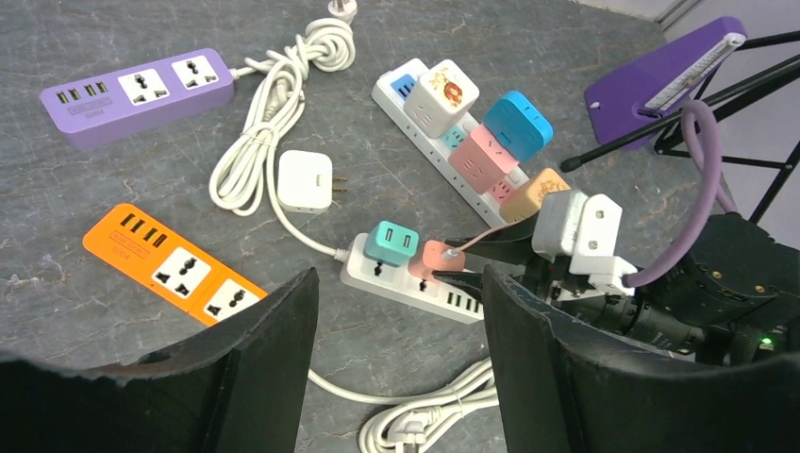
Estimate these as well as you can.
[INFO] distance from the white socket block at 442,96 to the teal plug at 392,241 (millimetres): 172
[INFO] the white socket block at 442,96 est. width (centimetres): 7.4
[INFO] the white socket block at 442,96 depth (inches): 17.1
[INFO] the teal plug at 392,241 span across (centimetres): 4.5
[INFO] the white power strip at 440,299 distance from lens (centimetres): 41.6
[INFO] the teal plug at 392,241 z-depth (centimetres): 37.0
